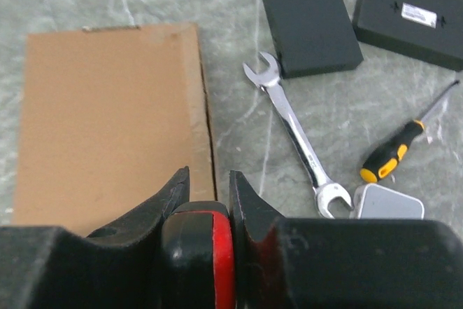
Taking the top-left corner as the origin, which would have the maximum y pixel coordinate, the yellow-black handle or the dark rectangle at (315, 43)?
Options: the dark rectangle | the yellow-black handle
the yellow-black handle
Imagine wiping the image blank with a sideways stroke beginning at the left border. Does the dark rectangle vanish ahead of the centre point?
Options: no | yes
no
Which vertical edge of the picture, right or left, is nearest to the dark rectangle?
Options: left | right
right
